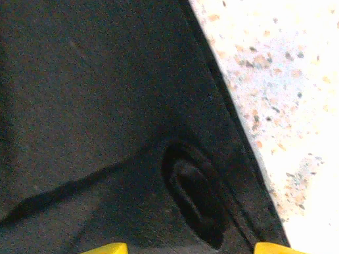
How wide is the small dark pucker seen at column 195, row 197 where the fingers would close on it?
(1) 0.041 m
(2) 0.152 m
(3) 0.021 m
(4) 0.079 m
3

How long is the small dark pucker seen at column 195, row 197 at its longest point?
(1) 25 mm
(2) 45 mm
2

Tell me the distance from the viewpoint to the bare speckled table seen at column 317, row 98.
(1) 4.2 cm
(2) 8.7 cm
2

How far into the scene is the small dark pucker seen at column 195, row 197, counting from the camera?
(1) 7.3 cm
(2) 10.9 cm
2

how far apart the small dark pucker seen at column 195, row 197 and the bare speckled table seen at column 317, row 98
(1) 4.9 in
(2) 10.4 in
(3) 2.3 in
3

